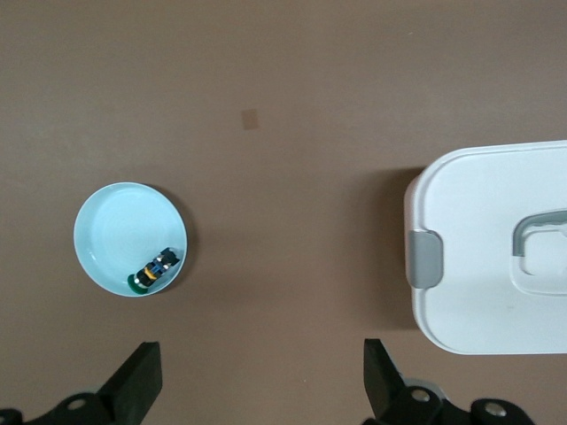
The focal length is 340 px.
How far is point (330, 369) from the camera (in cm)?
56.4
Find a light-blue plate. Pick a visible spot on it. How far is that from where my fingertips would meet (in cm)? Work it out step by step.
Where the fingertips would meet: at (264, 346), depth ≈ 16.4 cm
Light-blue plate: at (127, 223), depth ≈ 55.5 cm
Ahead = object depth - fingertip depth = 55.5 - 16.4 = 39.1 cm
Right of the fingertips ≈ -24.8 cm
Down from the fingertips ≈ -5.0 cm
Total distance = √(ahead² + right² + down²) = √(39.1² + (-24.8)² + (-5.0)²) = 46.6 cm
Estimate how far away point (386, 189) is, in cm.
52.1
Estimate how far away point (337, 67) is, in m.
0.50
